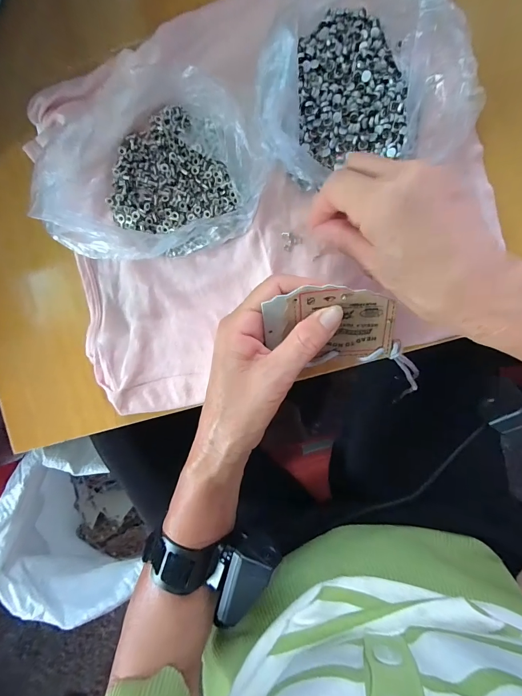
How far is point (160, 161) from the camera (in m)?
0.21
